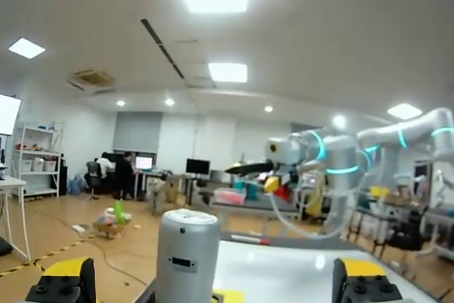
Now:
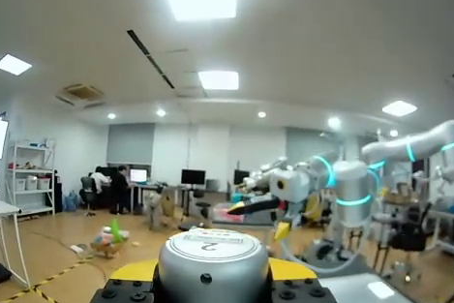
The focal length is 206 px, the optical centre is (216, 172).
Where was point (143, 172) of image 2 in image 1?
[149, 160]
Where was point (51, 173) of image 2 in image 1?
[58, 156]
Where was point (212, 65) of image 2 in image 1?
[222, 57]
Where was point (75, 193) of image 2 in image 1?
[80, 177]
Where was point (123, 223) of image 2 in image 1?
[126, 206]
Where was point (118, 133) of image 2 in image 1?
[126, 120]
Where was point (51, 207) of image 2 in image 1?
[56, 189]
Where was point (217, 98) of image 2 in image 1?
[225, 90]
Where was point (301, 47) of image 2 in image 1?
[308, 44]
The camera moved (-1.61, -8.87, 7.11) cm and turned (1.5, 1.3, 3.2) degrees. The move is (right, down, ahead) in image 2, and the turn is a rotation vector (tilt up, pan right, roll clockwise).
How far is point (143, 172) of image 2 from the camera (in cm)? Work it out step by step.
Match in image 1: (149, 160)
Lens distortion: small
Without the rotation = (149, 160) rotated by (-1.5, -1.3, -3.2) degrees = (143, 169)
Shift in y = 169 - 172 = -3 px, too small to triangulate
Depth by eye ≈ 476.5 cm
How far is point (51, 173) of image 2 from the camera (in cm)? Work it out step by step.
Match in image 1: (58, 156)
Lens distortion: too large to triangulate
Depth by eye ≈ 352.1 cm
